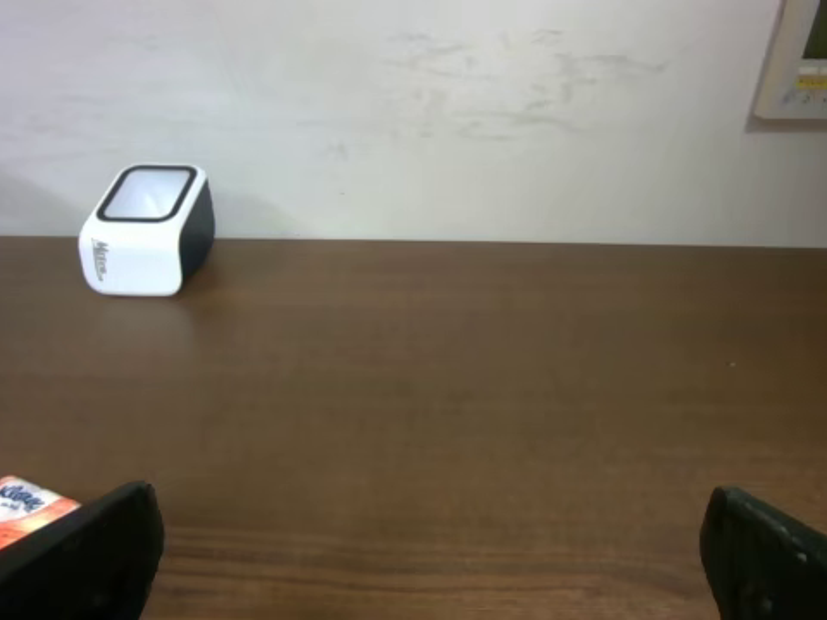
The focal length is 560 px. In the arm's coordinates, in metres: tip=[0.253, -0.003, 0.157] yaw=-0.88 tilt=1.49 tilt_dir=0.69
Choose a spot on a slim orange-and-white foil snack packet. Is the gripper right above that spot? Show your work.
Slim orange-and-white foil snack packet: pixel (18, 507)
Going straight down, the gripper lands: below the picture
Offset right in the picture ≈ -0.199 m
Offset up in the picture ≈ 0.119 m
Picture right, in the arm's axes = (cos(yaw), sin(yaw)) = (cos(-0.88), sin(-0.88)) = (0.637, -0.771)
Picture up, in the arm's axes = (-sin(yaw), cos(yaw)) = (0.771, 0.637)
Move = offset right × picture right + offset up × picture up = -0.199 × (0.637, -0.771) + 0.119 × (0.771, 0.637) = (-0.035, 0.229) m
Goal = tip + move = (0.253, -0.003) + (-0.035, 0.229) = (0.218, 0.226) m
Length of the move = √((-0.035)² + 0.229²) = 0.232 m
Lined up (within 0.02 m)? 0.232 ≥ 0.02, so no
